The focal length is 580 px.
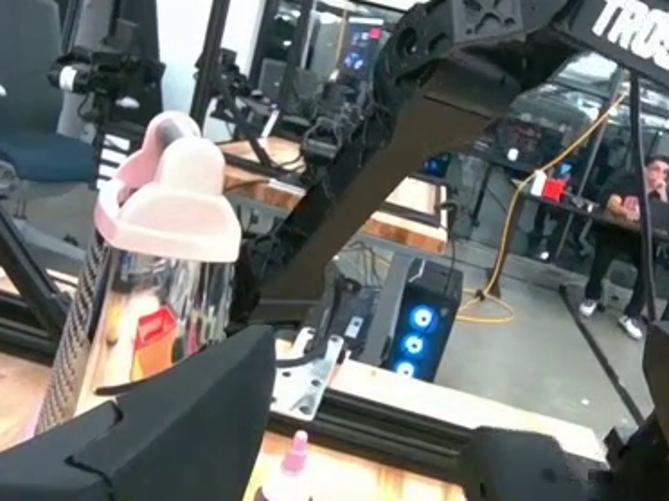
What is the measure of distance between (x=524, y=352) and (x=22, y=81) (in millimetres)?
2642

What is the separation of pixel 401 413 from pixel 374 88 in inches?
13.30

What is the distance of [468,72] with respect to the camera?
0.331m

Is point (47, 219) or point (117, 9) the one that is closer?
point (47, 219)

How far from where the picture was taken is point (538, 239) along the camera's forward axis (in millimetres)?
4347

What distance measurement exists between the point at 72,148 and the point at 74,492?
2.783 m

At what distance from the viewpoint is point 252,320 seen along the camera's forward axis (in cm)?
49.3

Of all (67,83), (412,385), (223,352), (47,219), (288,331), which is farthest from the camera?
(47,219)

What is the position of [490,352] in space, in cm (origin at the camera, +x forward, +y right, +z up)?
(296.0, 81.4, -53.4)

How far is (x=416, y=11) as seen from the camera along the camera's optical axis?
13.20 inches

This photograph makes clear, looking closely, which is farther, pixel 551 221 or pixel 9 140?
pixel 551 221

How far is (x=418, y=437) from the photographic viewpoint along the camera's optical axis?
55.6 centimetres

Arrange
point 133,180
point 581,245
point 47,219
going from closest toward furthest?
point 133,180
point 47,219
point 581,245

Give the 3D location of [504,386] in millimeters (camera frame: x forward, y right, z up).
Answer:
(2620, 790, -634)

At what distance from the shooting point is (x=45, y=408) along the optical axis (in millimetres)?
441

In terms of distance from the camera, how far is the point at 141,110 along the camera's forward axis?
1.839m

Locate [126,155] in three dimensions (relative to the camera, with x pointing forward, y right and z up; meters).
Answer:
(1.718, -0.565, 0.264)

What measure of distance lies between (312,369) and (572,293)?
4.168m

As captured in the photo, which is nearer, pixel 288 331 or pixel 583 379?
pixel 288 331

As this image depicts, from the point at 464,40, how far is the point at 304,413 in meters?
0.361

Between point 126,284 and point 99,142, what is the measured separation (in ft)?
5.037

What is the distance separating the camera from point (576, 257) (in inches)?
169.68

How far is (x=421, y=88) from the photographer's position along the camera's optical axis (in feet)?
1.102
